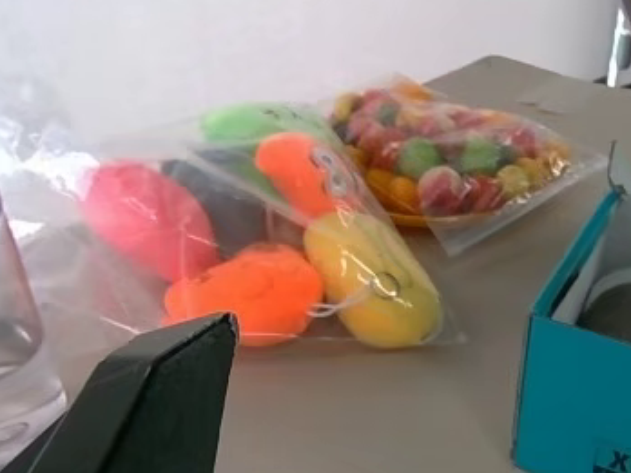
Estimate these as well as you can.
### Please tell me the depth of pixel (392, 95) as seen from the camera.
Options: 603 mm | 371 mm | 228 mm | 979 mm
603 mm

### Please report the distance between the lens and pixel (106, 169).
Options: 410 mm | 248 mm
410 mm

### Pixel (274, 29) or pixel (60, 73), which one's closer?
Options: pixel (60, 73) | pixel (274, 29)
pixel (60, 73)

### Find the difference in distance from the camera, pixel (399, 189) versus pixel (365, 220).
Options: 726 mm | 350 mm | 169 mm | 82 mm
82 mm

